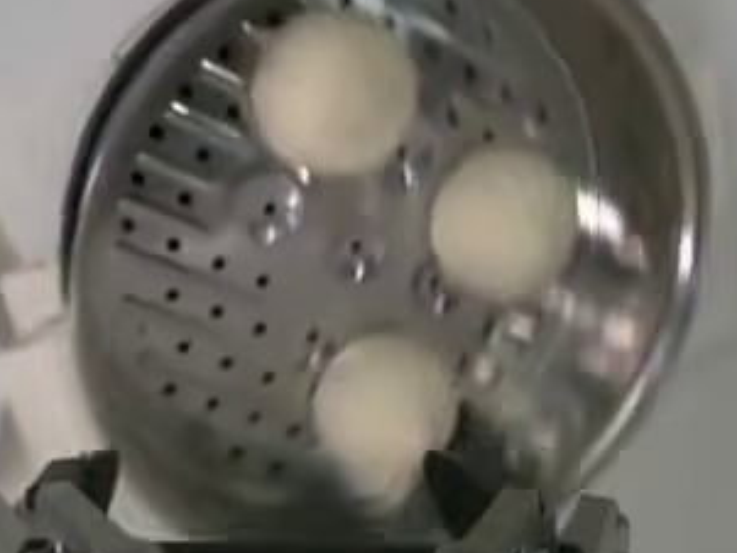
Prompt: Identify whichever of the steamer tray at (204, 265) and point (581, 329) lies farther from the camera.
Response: In this photo, of the steamer tray at (204, 265) and point (581, 329), the more distant one is point (581, 329).

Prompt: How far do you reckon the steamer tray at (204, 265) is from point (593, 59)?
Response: The distance separating the steamer tray at (204, 265) and point (593, 59) is roughly 213 mm.

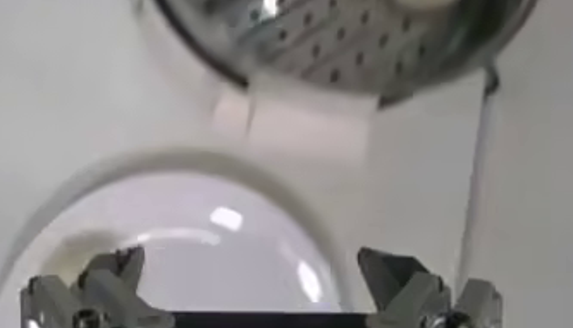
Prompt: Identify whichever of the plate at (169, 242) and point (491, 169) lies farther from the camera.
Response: In this photo, of the plate at (169, 242) and point (491, 169), the more distant one is point (491, 169).

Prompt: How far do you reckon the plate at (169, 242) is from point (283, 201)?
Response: The distance separating the plate at (169, 242) and point (283, 201) is roughly 117 mm.

